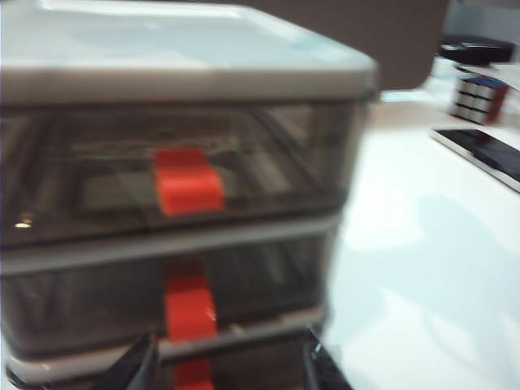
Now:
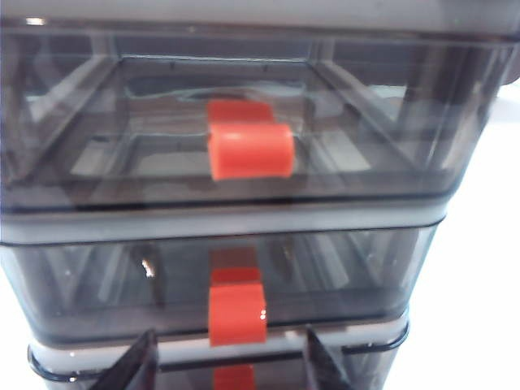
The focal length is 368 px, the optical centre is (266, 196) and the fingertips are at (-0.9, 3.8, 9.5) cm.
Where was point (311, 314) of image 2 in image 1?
[252, 309]
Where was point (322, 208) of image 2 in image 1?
[254, 224]
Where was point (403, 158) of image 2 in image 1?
[312, 180]
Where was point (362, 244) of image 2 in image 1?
[289, 246]
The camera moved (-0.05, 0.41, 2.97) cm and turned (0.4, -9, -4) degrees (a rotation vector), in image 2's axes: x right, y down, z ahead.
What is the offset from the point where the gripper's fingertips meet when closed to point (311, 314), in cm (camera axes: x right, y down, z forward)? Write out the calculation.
In image 1: (252, 309)
Lens distortion: small
Corrected for the turn = (252, 309) rotated by (-0.4, 9, 4) degrees = (302, 313)
Parallax in x = 302 - 311 = -9 px, too small to triangulate
Depth ≈ 11.5 cm
Right of the camera = (x - centre x) × depth / focal length = (311 - 266) × 11.5 / 368 = 1.4 cm
Down from the camera = (y - centre y) × depth / focal length = (314 - 196) × 11.5 / 368 = 3.7 cm
From the fingertips = (right, down, depth) - fingertips = (1.4, 3.7, 11.5) - (-0.9, 3.8, 9.5) = (2.3, -0.1, 2.0) cm
Between the fingers? no
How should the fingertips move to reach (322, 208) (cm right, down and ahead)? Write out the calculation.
In image 1: (254, 224)
Lens distortion: too large to triangulate
Depth ≈ 9.3 cm
Right of the camera = (x - centre x) × depth / focal length = (322 - 266) × 9.3 / 368 = 1.4 cm
Down from the camera = (y - centre y) × depth / focal length = (208 - 196) × 9.3 / 368 = 0.3 cm
From the fingertips = (right, down, depth) - fingertips = (1.4, 0.3, 9.3) - (-0.9, 3.8, 9.5) = (2.3, -3.5, -0.2) cm
Between the fingers? no
